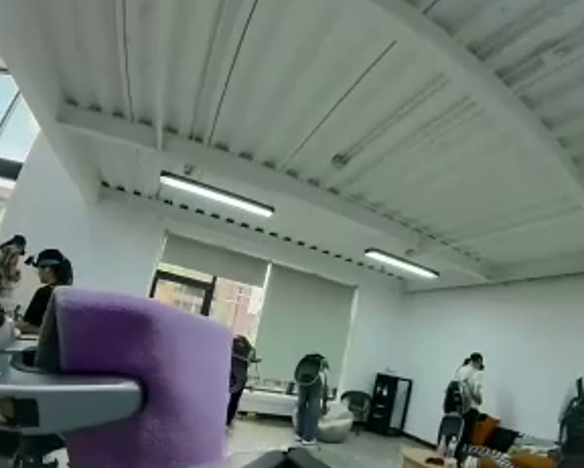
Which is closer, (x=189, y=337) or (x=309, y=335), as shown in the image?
(x=189, y=337)

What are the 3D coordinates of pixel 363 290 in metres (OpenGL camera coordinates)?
(1.316, -1.006, -5.441)

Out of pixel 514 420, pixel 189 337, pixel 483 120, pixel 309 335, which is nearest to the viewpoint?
pixel 189 337

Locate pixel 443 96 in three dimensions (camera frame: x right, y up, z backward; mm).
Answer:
(948, 907, -1842)

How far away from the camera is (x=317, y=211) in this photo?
3890mm

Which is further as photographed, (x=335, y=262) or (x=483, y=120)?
(x=335, y=262)

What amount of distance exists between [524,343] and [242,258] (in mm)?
4383

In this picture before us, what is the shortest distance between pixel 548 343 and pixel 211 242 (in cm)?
495.4

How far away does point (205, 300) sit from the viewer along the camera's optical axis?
183.45 inches

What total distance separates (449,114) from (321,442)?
4.088 metres

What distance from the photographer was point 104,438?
0.490 feet

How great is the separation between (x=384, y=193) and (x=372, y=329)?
124.08 inches

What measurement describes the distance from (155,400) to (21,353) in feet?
0.326

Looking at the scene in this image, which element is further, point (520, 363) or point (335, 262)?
point (335, 262)

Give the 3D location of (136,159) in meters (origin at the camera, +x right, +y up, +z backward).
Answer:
(-1.771, 0.915, -3.379)

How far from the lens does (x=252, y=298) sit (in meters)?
4.941

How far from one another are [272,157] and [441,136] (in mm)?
1474

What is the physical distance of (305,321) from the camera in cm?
508.8

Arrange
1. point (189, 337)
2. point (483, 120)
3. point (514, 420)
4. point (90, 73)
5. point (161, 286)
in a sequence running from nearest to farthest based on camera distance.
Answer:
point (189, 337), point (483, 120), point (90, 73), point (514, 420), point (161, 286)

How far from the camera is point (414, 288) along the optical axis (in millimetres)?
5405

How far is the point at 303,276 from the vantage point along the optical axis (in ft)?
17.224

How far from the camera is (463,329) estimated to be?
14.069 ft

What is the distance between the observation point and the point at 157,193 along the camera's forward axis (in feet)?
13.874
